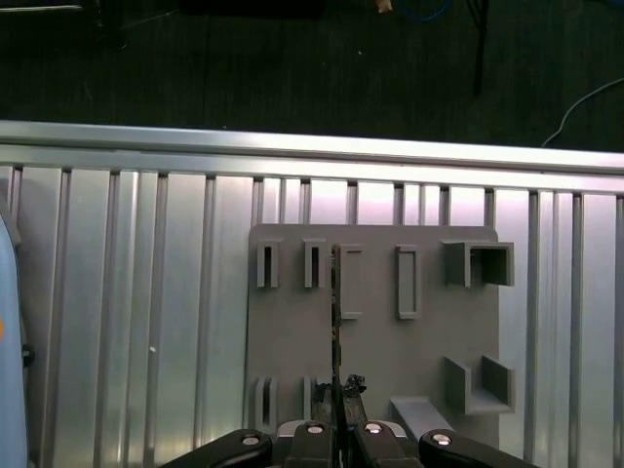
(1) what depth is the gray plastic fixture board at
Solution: Close to 305 mm.
